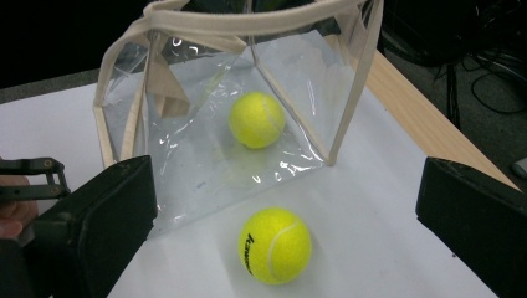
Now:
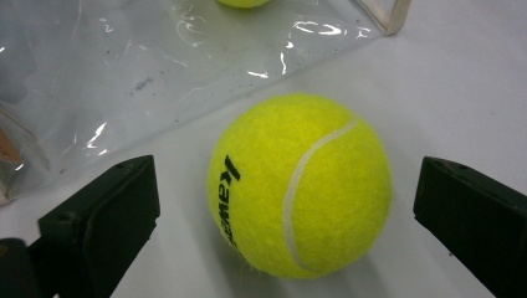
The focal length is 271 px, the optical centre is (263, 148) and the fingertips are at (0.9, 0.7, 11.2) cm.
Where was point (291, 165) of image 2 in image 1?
[271, 239]
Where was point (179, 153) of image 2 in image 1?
[218, 224]
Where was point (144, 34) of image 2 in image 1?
[200, 156]
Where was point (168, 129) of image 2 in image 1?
[213, 212]
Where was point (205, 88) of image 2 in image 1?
[232, 190]
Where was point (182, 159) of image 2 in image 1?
[220, 228]
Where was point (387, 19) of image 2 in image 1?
[328, 156]
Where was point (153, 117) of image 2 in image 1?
[205, 204]
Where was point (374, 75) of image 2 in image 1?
[319, 188]
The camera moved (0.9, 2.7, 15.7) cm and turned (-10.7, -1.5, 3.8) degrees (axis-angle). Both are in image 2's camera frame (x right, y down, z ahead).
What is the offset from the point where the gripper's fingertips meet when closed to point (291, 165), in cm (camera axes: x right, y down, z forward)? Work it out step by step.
Match in image 1: (271, 239)
Lens distortion: small
Corrected for the turn = (271, 239) rotated by (10.7, 1.5, -3.8) degrees = (282, 185)
Parallax in y = 185 - 165 = 20 px
Pixels from centre = 185 - 148 = 37 px
Depth = (focal length * move down - pixels from centre * move ahead) / parallax = (271 * 2.7 - 37 * 15.7) / 20 = (731.7 - 580.9) / 20 = 150.8 / 20 = 7.5 cm
Right of the camera = (x - centre x) * depth / focal length = (291 - 263) * 7.5 / 271 = 0.8 cm
Down from the camera = (y - centre y) * depth / focal length = (165 - 148) * 7.5 / 271 = 0.5 cm
From the fingertips = (right, down, depth) - fingertips = (0.8, 0.5, 7.5) - (0.9, 0.7, 11.2) = (-0.1, -0.2, -3.7) cm
Between the fingers? maybe
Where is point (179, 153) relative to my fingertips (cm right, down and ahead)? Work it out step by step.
Match in image 1: (218, 224)
Lens distortion: small
Corrected for the turn = (218, 224) rotated by (10.7, 1.5, -3.8) degrees = (230, 174)
Parallax in x = 230 - 179 = 51 px
Pixels from centre = 230 - 263 = -33 px
Depth = (focal length * move right - pixels from centre * move ahead) / parallax = (271 * 0.9 - (-33) * 15.7) / 51 = (243.9 - (-518.1)) / 51 = 762 / 51 = 14.9 cm
Right of the camera = (x - centre x) * depth / focal length = (179 - 263) * 14.9 / 271 = -4.6 cm
Down from the camera = (y - centre y) * depth / focal length = (153 - 148) * 14.9 / 271 = 0.3 cm
From the fingertips = (right, down, depth) - fingertips = (-4.6, 0.3, 14.9) - (0.9, 0.7, 11.2) = (-5.5, -0.4, 3.7) cm
Between the fingers? no
